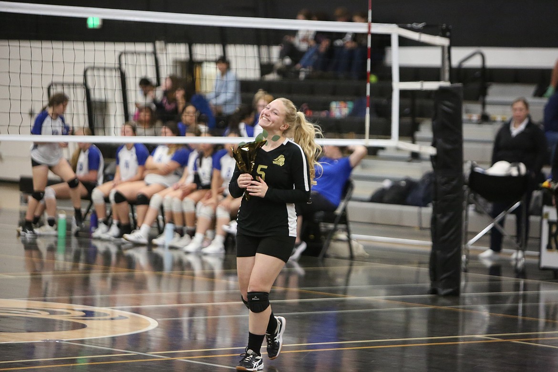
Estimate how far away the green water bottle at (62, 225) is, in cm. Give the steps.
Opposite edges: (62, 213), (61, 237)
Real size ≈ 31.1 cm
Size in pixels = √((62 - 61)² + (237 - 213)²) = 24 px
Focal length ≈ 1570 px
Depth = focal length × real size / size in pixels = 1570 × 31.1 / 24 = 2034.5 cm
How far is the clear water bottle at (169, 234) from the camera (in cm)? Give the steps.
Opposite edges: (168, 222), (168, 245)
Real size ≈ 28.4 cm
Size in pixels = 245 - 222 = 23 px
Depth = focal length × real size / size in pixels = 1570 × 28.4 / 23 = 1938.6 cm
